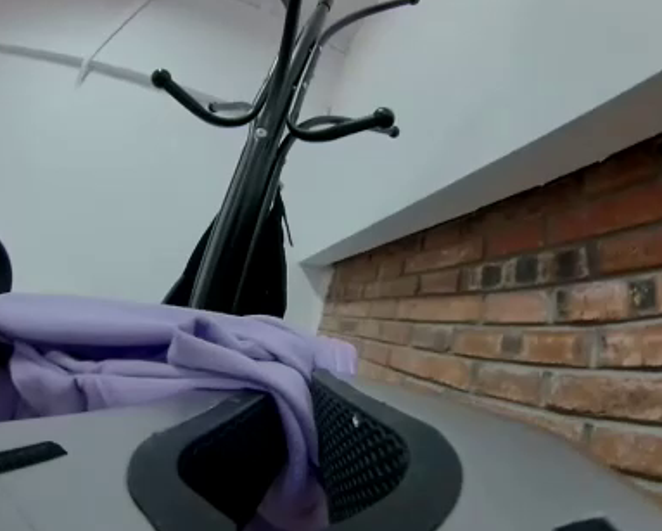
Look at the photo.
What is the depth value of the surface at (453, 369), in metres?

0.443

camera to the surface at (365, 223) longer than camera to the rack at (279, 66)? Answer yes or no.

yes

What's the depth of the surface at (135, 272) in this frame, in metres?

0.899

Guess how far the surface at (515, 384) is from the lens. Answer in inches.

13.0

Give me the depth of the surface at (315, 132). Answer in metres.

0.233

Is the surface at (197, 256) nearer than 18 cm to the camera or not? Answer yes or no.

no

